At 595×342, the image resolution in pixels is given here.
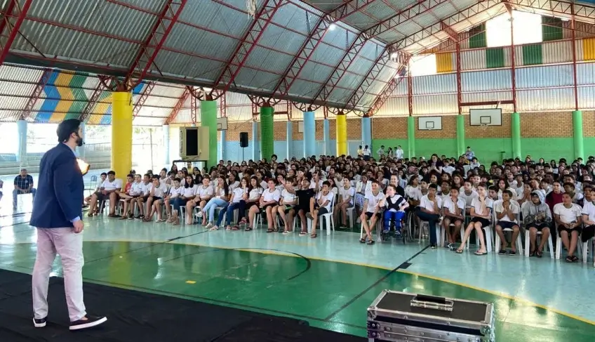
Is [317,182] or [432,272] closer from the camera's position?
[432,272]

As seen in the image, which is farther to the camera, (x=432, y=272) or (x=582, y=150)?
(x=582, y=150)

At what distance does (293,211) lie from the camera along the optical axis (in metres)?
8.90

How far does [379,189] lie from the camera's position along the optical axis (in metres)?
8.28

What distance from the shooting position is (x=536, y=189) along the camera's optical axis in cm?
782

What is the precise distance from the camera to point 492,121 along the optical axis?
23.6m

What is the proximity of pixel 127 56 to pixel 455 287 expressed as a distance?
12527mm

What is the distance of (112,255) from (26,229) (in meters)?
3.63

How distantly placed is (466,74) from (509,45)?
8.36ft

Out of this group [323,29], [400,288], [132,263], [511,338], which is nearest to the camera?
[511,338]

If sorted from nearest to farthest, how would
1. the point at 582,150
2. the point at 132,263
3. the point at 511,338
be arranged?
1. the point at 511,338
2. the point at 132,263
3. the point at 582,150

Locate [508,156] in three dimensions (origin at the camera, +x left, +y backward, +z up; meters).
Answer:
(-11.57, -24.48, 0.77)

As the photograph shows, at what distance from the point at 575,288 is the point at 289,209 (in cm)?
533

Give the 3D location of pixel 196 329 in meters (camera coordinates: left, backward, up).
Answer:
(0.82, -3.61, -1.28)

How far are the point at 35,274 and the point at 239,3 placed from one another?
13278mm

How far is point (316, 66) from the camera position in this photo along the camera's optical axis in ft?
69.9

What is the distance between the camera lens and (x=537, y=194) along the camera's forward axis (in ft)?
22.4

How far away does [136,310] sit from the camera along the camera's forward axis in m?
4.10

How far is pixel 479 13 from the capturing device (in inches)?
888

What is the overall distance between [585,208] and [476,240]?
2014mm

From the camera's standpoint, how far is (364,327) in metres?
4.04

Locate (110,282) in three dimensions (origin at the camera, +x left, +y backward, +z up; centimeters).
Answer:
(232, -554, -138)
